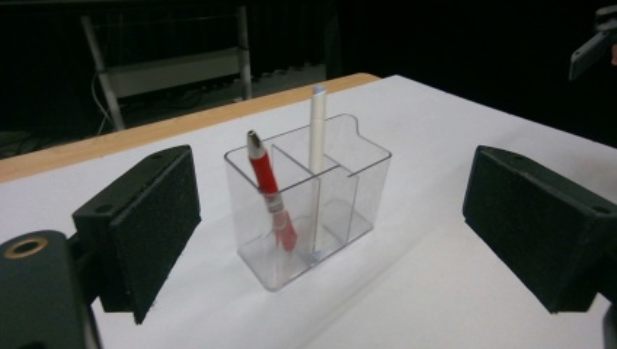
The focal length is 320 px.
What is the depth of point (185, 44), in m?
2.013
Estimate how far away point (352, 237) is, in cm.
29.8
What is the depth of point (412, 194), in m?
0.370
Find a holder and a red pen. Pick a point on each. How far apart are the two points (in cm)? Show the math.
Holder: pixel (331, 198), depth ≈ 24.1 cm
Red pen: pixel (285, 234), depth ≈ 22.8 cm
Offset in the image plane ≈ 4.2 cm
Depth offset = 24.1 − 22.8 = 1.3 cm
Distance = √(offset in the image plane² + depth offset²) = √(4.2² + 1.3²) = 4.4 cm
